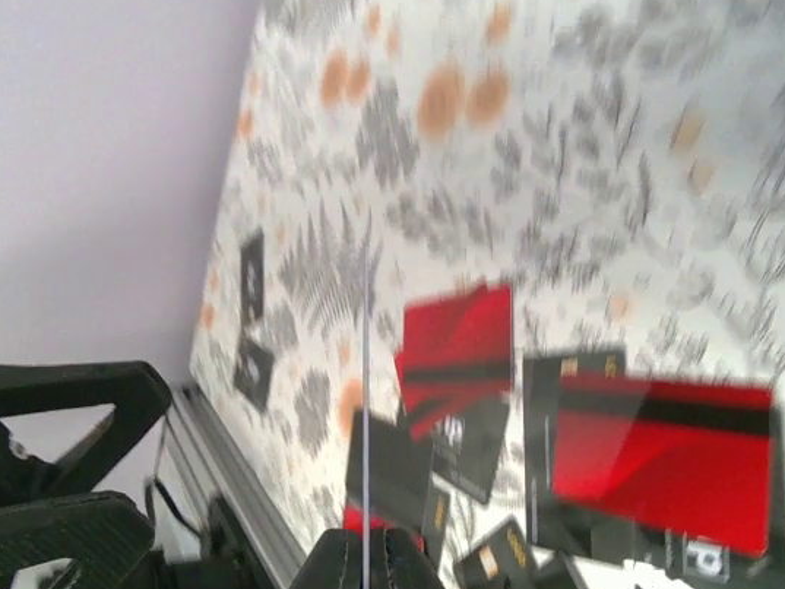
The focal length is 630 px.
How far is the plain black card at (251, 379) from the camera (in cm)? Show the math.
Physical size ≈ 5.1 cm
Edge pixels: (249, 400), (257, 344)
Size in pixels = √((257 - 249)² + (400 - 344)²) = 57 px
Distance from the camera = focal length × physical size / size in pixels = 630 × 5.1 / 57 = 56.4 cm
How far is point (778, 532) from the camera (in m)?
0.193
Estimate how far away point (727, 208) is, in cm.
21.5
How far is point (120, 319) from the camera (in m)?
0.701
